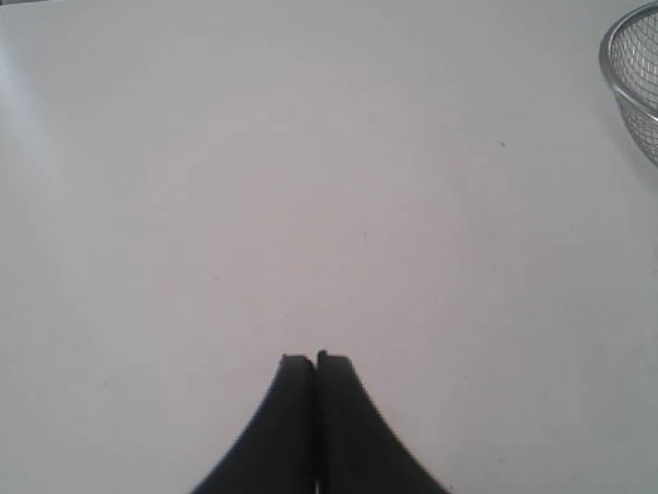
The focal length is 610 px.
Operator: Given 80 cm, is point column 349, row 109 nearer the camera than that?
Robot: yes
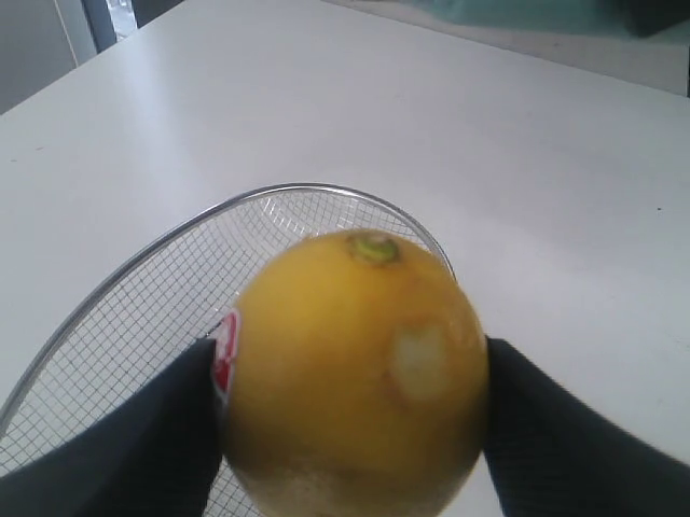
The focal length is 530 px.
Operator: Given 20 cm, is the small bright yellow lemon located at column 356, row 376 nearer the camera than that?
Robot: yes
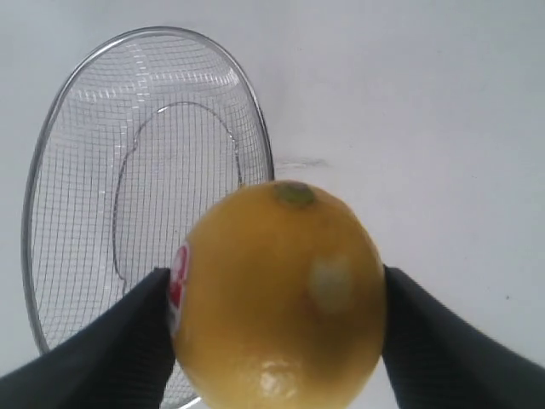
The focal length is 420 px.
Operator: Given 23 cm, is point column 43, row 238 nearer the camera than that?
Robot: no
